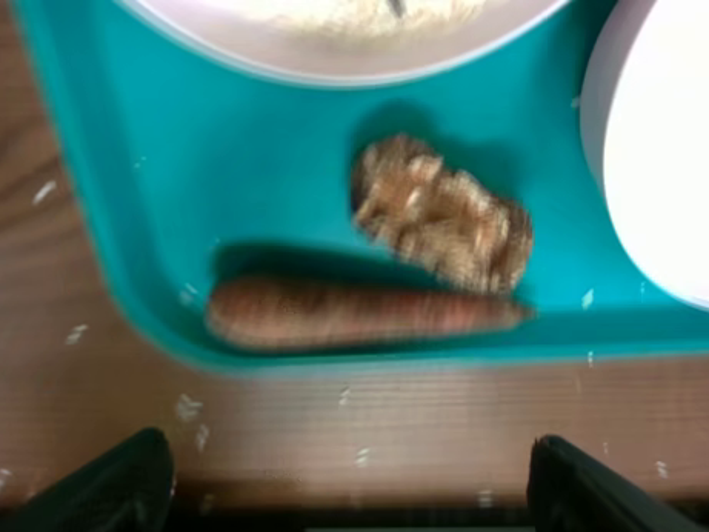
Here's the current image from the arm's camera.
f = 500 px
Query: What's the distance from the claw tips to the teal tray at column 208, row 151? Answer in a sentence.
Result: The gap from the gripper tips to the teal tray is around 12.7 centimetres.
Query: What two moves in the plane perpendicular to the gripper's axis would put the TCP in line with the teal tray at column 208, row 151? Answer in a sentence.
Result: To line the gripper up with the teal tray at column 208, row 151 in its own frame, it should move 5.1 centimetres to the left and 3.4 centimetres up.
